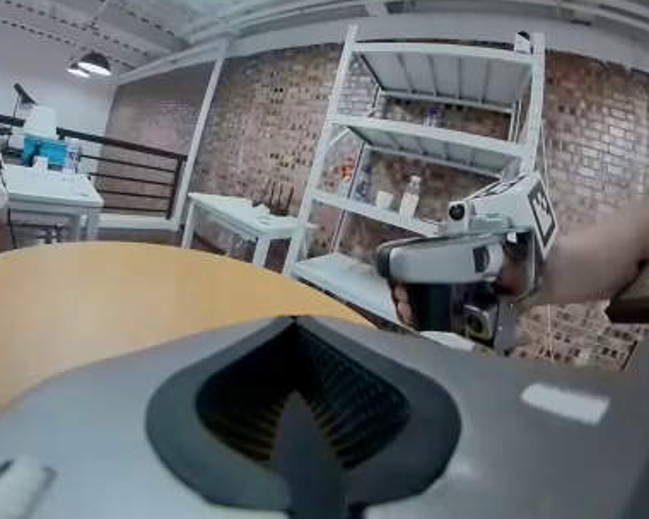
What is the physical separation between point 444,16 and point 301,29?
3.883 feet

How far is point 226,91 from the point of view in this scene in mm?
2094

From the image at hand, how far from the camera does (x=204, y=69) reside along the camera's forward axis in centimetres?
224.5

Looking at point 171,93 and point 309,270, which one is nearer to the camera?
point 309,270

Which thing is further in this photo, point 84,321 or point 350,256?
point 350,256

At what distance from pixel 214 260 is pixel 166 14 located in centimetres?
337.4

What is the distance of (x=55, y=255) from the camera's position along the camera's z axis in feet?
1.244

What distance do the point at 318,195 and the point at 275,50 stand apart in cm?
177.8

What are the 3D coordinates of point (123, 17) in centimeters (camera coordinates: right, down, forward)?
(-251.9, -295.5, 171.2)

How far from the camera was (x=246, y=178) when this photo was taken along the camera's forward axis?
1.988 metres

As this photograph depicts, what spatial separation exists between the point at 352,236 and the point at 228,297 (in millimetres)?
1076

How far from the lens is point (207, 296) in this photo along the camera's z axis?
49.1 cm

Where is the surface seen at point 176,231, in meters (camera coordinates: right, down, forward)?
(-1.679, -0.265, 2.647)

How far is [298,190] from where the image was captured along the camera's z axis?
1728 millimetres

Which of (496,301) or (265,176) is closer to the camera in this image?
(496,301)

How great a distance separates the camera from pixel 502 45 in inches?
39.68

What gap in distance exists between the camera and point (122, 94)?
3311 mm

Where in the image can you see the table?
(29, 306)
